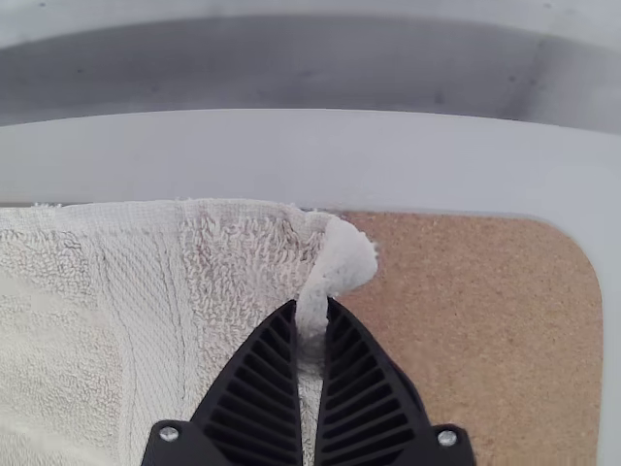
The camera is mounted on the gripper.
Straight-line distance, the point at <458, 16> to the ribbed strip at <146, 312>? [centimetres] 29.4 cm.
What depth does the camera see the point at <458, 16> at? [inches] 13.7 in.
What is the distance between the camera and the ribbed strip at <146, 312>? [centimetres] 21.9 cm.
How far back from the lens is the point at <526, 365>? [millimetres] 214 mm.
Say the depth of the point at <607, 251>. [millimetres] 232 mm.
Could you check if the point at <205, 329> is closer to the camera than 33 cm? Yes.
